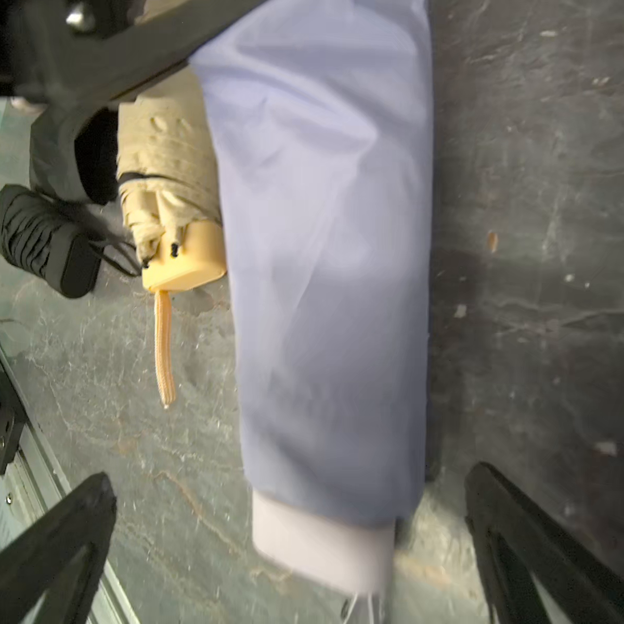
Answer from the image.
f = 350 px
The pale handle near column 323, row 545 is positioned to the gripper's right.
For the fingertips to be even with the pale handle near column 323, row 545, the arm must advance 0.01 m.
